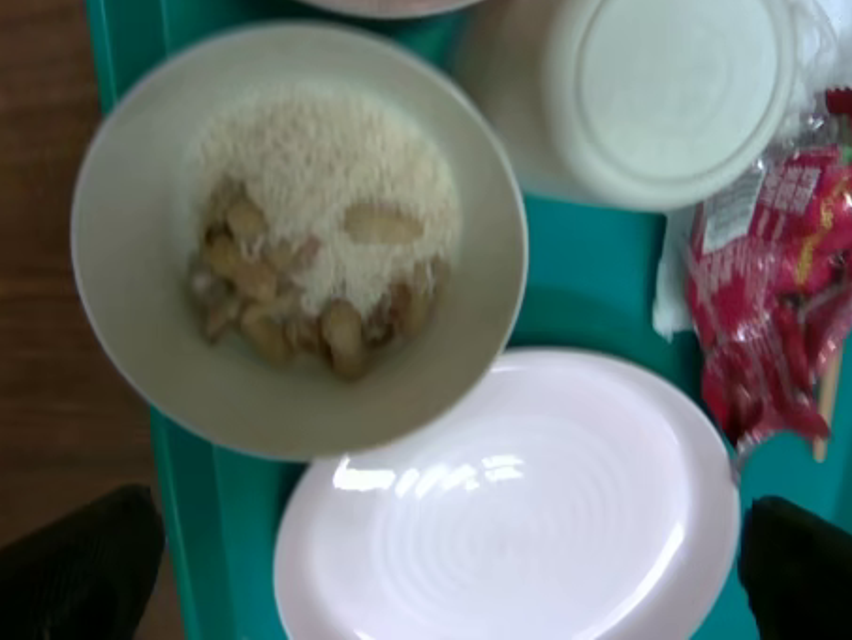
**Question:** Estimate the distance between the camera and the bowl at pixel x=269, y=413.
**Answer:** about 18.7 cm

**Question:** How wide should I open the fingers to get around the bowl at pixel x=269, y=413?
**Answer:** about 11.6 cm

